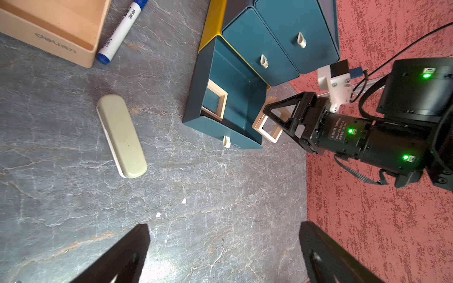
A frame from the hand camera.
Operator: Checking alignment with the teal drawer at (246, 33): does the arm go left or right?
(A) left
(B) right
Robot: (B)
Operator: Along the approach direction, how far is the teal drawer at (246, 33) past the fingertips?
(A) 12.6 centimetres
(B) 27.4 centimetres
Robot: (B)
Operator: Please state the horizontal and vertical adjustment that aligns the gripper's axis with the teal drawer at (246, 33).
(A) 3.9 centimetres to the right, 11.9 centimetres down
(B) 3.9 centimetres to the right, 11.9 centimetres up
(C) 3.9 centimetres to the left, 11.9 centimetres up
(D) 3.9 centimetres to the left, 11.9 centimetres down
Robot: (B)
